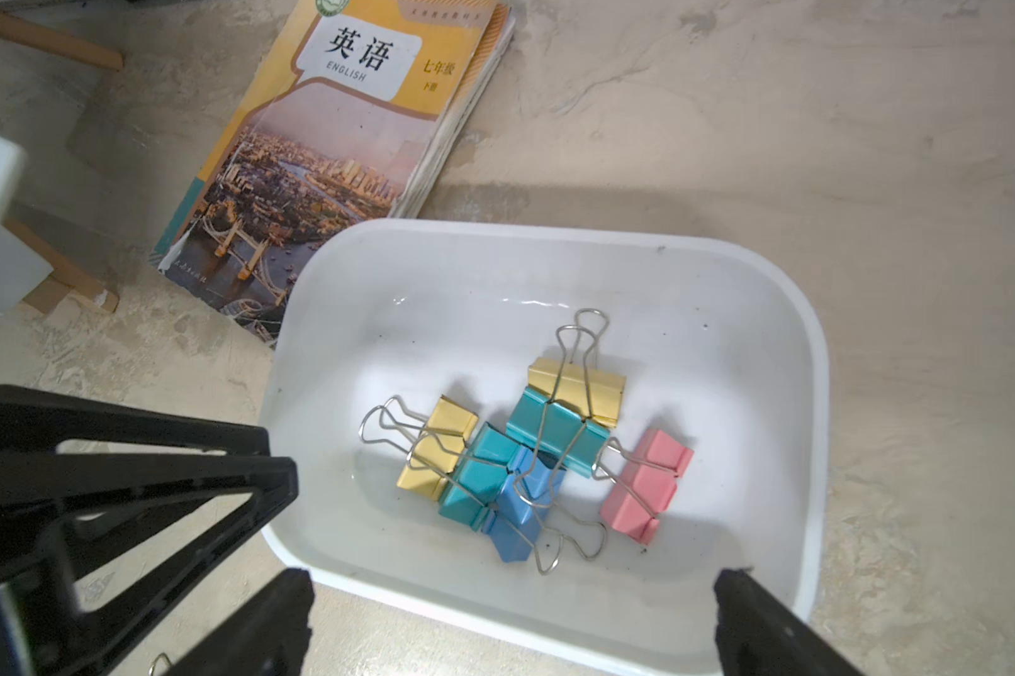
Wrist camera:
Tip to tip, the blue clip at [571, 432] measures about 5 cm.
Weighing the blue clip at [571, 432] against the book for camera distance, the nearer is the blue clip.
